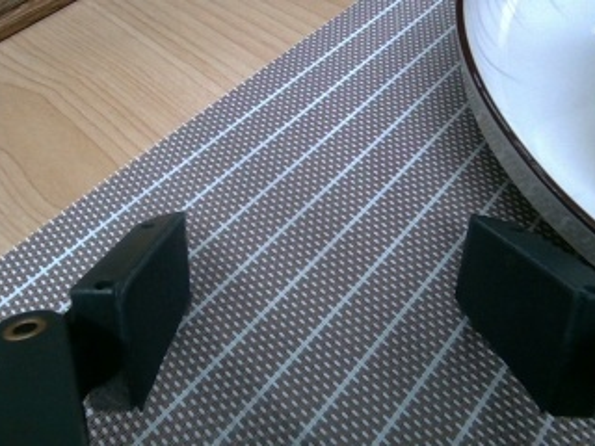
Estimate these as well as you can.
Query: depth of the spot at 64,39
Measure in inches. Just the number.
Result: 6
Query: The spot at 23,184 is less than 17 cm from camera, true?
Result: yes
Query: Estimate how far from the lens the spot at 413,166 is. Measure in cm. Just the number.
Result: 12
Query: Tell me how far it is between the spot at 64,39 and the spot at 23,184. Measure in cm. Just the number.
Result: 7
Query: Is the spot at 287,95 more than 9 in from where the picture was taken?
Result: no
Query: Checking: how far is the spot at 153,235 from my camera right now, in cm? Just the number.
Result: 8
